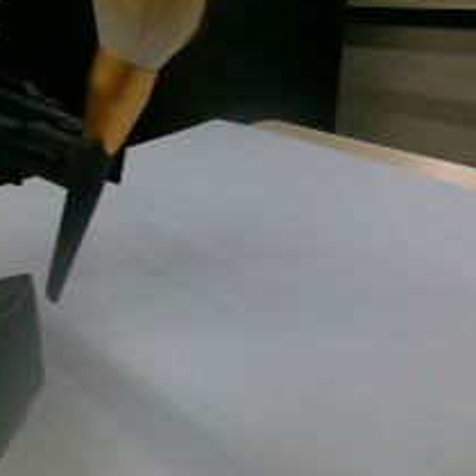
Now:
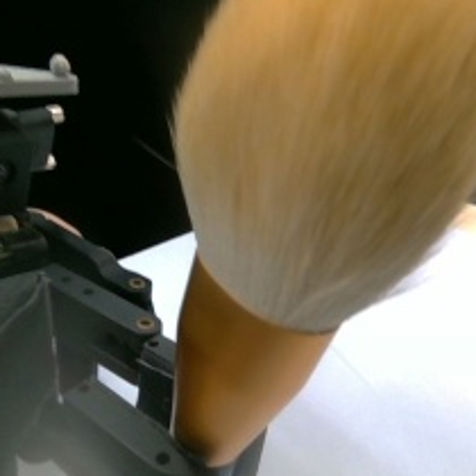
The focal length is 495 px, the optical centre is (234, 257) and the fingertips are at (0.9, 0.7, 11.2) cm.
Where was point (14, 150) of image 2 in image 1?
out of view
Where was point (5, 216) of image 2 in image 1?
out of view
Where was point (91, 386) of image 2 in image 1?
[35, 127]
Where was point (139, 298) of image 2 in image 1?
[54, 106]
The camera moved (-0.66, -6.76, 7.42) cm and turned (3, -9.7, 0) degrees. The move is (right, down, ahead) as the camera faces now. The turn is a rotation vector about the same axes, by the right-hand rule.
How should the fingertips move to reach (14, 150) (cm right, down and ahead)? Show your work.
Match in image 1: out of view, so can't triangulate
Depth by eye ≈ 15.4 cm
Right of the camera = (x - centre x) · depth / focal length = (14 - 234) · 15.4 / 495 = -6.8 cm
Down from the camera = (y - centre y) · depth / focal length = (150 - 257) · 15.4 / 495 = -3.3 cm
Offset = (right, down, depth) - fingertips = (-6.8, -3.3, 15.4) - (0.9, 0.7, 11.2) = (-7.7, -4.0, 4.2) cm
Would closing now pinch that exact spot? no
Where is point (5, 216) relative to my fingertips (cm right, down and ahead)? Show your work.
Match in image 1: out of view, so can't triangulate
Depth by eye ≈ 16.9 cm
Right of the camera = (x - centre x) · depth / focal length = (5 - 234) · 16.9 / 495 = -7.8 cm
Down from the camera = (y - centre y) · depth / focal length = (216 - 257) · 16.9 / 495 = -1.4 cm
Offset = (right, down, depth) - fingertips = (-7.8, -1.4, 16.9) - (0.9, 0.7, 11.2) = (-8.7, -2.1, 5.7) cm
Would closing now pinch that exact spot? no
